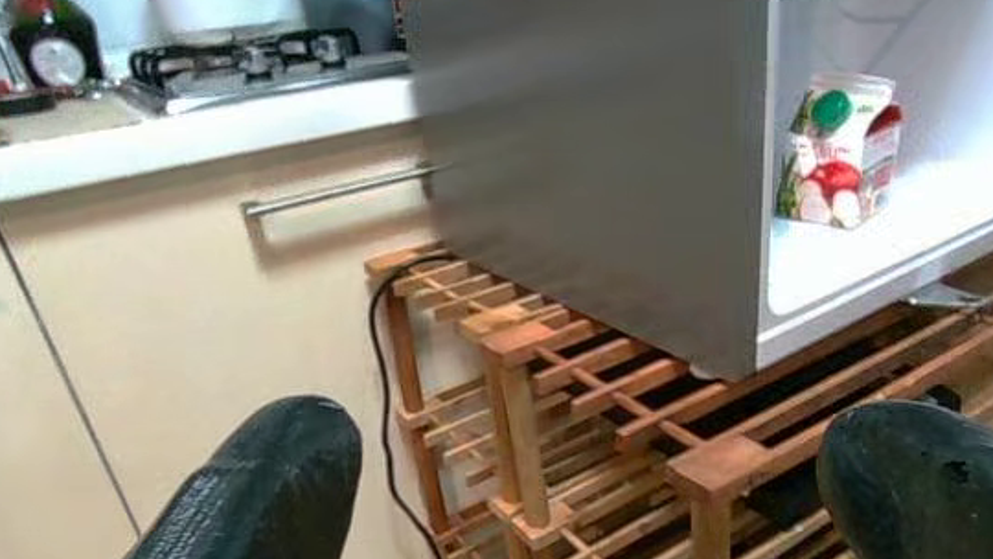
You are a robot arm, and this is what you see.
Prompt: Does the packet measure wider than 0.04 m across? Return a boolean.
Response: True

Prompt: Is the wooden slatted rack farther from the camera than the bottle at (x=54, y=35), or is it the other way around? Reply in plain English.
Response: In terms of distance to the camera, between the wooden slatted rack and the bottle at (x=54, y=35) the larger belongs to the bottle.

